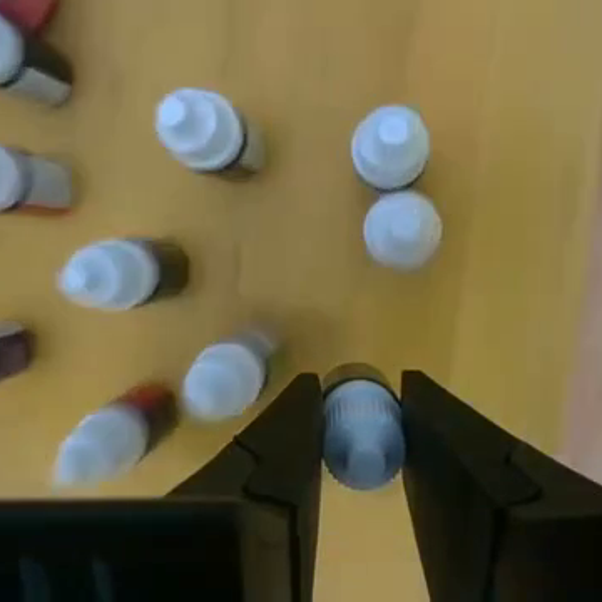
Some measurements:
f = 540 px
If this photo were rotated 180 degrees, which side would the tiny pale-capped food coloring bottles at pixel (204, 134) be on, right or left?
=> right
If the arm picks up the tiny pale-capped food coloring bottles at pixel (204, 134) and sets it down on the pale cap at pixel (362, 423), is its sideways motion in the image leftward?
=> no
